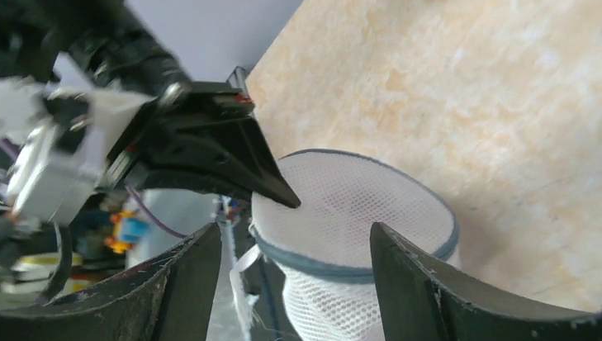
Could you estimate how far the spot at (561,339) is from the camera?
1: 11.2 centimeters 2: 4.4 centimeters 3: 7.0 centimeters
Answer: 2: 4.4 centimeters
How far away does the spot at (97,116) sit from the point where this was shot?
1: 17.0 centimeters 2: 34.6 centimeters 3: 70.4 centimeters 4: 8.4 centimeters
Answer: 1: 17.0 centimeters
depth of the spot at (217,290)
1: 30.1 centimeters 2: 7.6 centimeters 3: 15.2 centimeters 4: 59.8 centimeters
Answer: 4: 59.8 centimeters
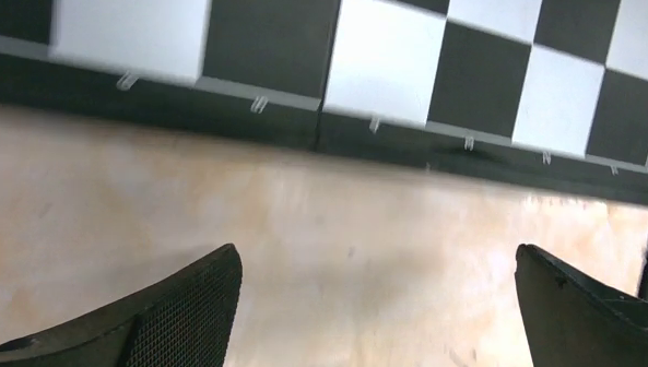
Could you estimate how far the spot at (518,310) is from the camera?
1: 20.4 centimeters 2: 13.0 centimeters
Answer: 1: 20.4 centimeters
How far away does the spot at (349,33) sit from the point where this was shot?
1: 6.9 centimeters 2: 14.5 centimeters
Answer: 2: 14.5 centimeters
depth of the spot at (145,218)
1: 35.1 centimeters 2: 16.0 centimeters 3: 7.3 centimeters 4: 3.4 centimeters
Answer: 2: 16.0 centimeters
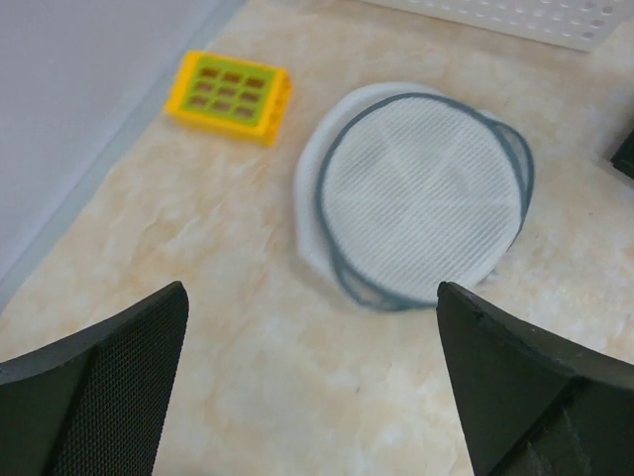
Could you estimate how far the spot at (493,385) is from the camera?
1: 16.9 centimeters 2: 10.3 centimeters 3: 27.7 centimeters 4: 45.6 centimeters
Answer: 2: 10.3 centimeters
How far away does the spot at (405,292) sit from the point where this was shot?
1: 58.7 centimeters 2: 192.8 centimeters 3: 106.4 centimeters 4: 32.4 centimeters
Answer: 4: 32.4 centimeters
depth of the spot at (402,296)
1: 63.2 centimeters 2: 8.5 centimeters 3: 32.3 centimeters 4: 16.6 centimeters
Answer: 3: 32.3 centimeters
